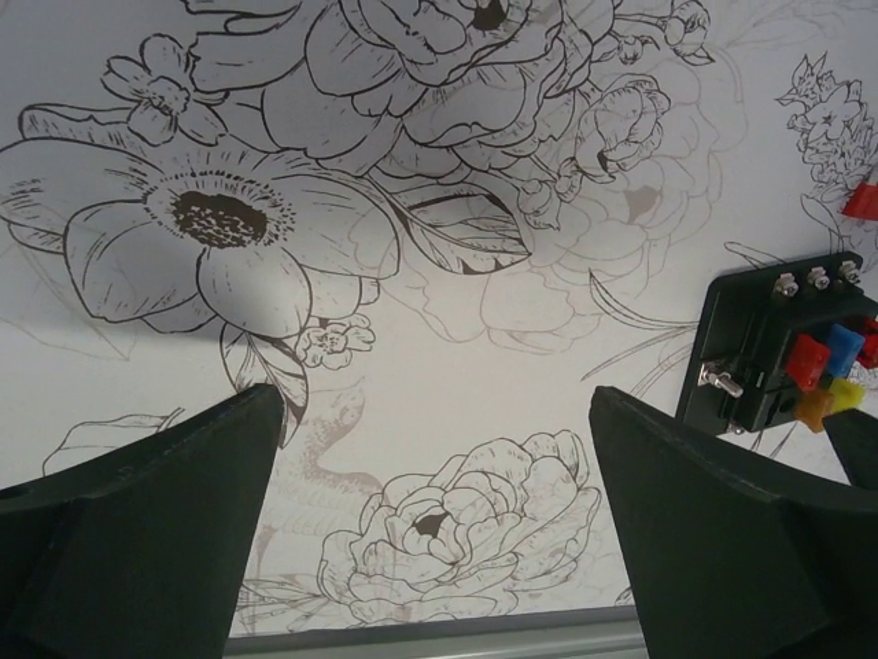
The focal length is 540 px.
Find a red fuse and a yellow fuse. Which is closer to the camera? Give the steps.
Red fuse: at (810, 356), depth ≈ 19.9 cm
Yellow fuse: at (815, 405), depth ≈ 22.1 cm
Compare the depths: 19.9 < 22.1
Answer: red fuse
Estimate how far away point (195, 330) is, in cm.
15.5
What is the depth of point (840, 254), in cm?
21.6
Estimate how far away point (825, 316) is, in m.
0.207
